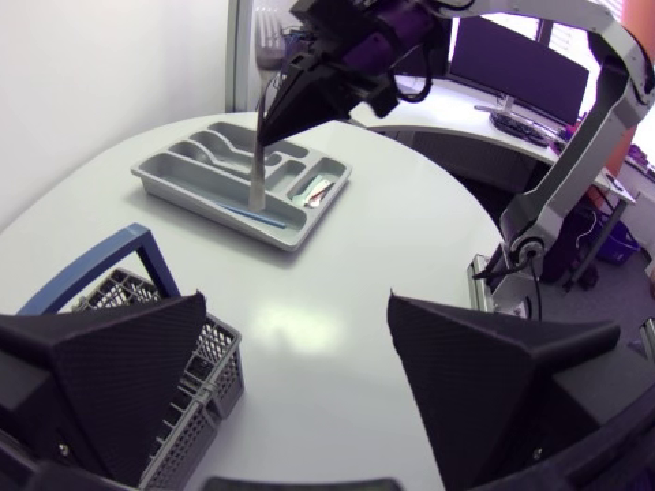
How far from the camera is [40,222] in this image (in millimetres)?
411

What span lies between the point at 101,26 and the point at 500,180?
256.2cm

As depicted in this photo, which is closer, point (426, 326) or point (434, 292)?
point (426, 326)

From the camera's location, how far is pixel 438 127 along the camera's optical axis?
1061 mm

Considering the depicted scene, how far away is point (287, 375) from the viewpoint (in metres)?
0.33

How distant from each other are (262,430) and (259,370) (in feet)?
0.24

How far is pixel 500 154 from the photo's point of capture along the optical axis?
2.02 metres

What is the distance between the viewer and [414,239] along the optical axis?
54.2cm

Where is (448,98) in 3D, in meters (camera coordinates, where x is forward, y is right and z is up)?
(1.478, 0.684, 0.790)

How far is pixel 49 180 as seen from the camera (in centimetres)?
49.2

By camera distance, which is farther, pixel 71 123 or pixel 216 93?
pixel 216 93

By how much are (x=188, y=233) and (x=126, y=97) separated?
550 mm

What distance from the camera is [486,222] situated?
0.62 meters

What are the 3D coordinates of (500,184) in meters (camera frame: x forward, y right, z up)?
(2.174, 1.393, 0.456)

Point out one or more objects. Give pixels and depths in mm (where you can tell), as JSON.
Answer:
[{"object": "tray", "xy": [172, 177]}, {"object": "basket", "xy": [212, 382], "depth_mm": 196}]

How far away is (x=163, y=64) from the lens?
748 millimetres

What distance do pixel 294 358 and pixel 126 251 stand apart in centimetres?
24.3
